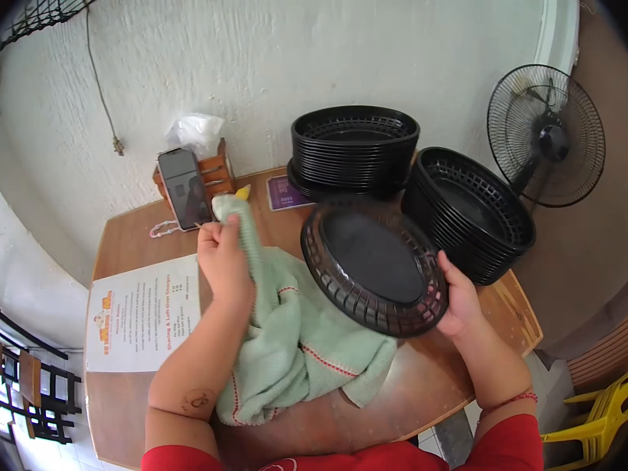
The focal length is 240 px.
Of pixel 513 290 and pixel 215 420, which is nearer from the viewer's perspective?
pixel 215 420

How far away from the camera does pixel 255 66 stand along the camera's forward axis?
35.7 centimetres

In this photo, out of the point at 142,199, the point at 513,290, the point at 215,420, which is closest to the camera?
the point at 215,420

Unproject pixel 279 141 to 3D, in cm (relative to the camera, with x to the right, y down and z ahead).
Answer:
(-7.6, -21.2, 50.8)

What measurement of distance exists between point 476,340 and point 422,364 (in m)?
0.09

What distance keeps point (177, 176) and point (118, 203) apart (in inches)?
10.61

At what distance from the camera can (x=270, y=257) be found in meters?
0.36

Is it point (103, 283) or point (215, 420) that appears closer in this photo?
point (215, 420)

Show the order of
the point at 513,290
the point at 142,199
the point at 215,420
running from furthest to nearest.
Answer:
the point at 142,199
the point at 513,290
the point at 215,420

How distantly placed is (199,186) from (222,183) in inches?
2.17

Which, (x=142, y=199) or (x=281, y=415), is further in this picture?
(x=142, y=199)

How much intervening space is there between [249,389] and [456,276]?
286 mm

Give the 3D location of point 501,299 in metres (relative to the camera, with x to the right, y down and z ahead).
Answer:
(0.354, 0.118, 0.338)

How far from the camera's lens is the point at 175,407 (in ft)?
0.61

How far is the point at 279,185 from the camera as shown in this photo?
51.1cm

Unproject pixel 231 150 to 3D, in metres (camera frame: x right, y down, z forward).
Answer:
(-0.181, -0.189, 0.487)

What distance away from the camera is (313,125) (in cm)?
44.1

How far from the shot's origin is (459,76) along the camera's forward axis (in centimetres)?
44.8

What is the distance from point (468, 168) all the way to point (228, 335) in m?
0.45

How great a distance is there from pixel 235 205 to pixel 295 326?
16.7 cm

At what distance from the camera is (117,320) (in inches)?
12.52

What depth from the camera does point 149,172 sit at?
442mm

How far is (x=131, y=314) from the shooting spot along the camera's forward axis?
0.33 m
